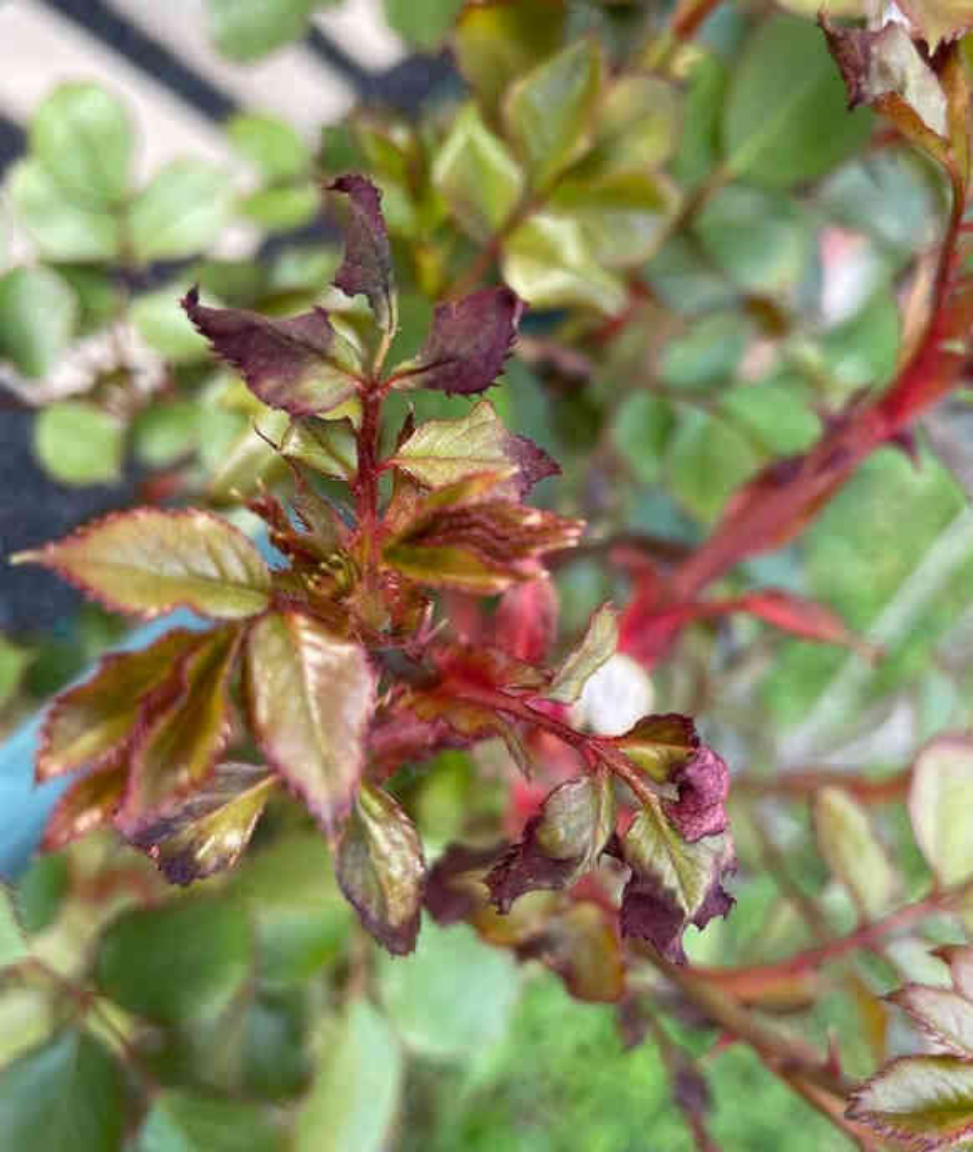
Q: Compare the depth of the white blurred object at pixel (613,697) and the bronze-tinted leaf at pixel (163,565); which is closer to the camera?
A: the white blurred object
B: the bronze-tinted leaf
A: B
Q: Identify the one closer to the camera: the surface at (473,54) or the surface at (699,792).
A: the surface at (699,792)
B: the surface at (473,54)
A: A
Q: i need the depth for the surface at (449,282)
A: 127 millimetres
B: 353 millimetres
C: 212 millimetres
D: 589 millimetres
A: B
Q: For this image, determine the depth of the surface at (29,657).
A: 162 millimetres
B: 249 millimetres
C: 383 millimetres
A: C
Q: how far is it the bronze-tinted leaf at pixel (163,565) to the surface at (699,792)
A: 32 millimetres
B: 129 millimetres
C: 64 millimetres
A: C
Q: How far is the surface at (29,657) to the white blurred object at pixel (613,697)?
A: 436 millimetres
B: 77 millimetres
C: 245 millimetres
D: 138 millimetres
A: D
